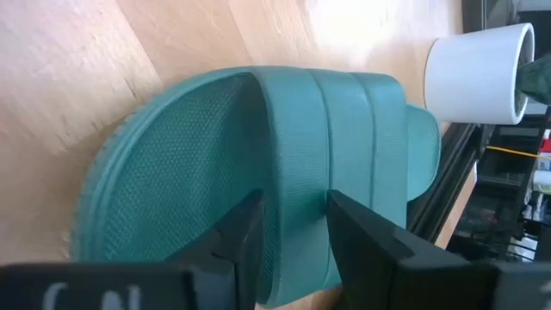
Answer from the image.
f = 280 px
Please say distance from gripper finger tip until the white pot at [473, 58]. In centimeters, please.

26.6

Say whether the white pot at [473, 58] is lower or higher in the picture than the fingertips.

higher

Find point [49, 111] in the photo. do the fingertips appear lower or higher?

lower

